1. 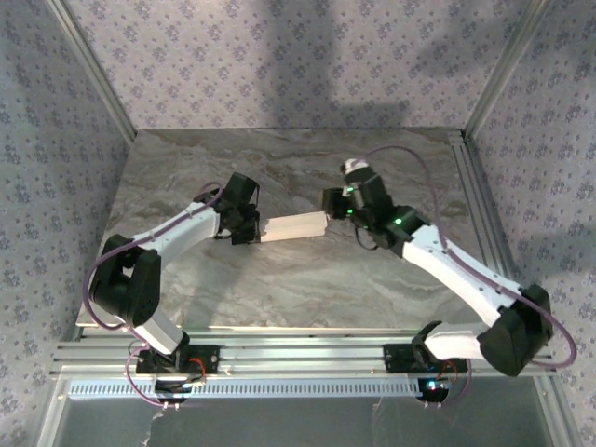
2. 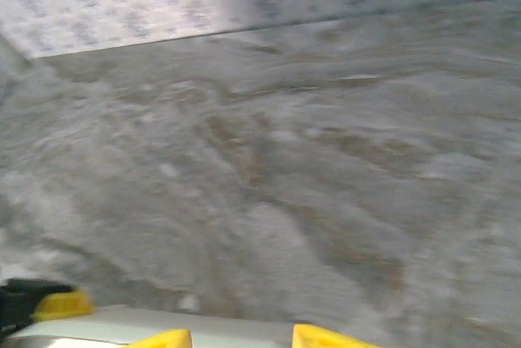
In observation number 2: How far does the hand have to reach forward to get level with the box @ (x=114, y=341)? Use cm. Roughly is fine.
9 cm
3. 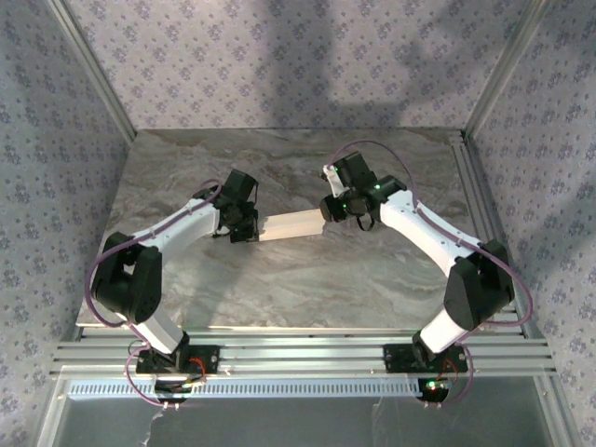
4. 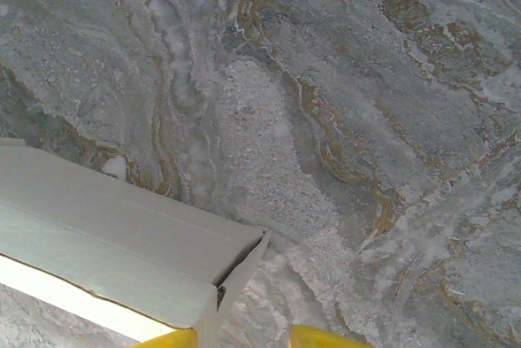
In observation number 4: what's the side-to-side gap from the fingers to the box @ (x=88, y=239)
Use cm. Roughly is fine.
Left 6 cm
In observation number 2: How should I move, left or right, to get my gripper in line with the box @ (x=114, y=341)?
Left
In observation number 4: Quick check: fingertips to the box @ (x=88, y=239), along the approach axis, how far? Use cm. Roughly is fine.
5 cm
